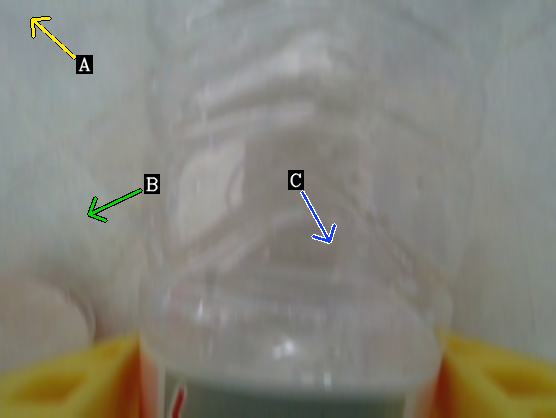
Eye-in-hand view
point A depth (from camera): 13.8 centimeters
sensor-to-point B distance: 14.1 centimeters
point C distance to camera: 10.4 centimeters
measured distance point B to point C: 9.6 centimeters
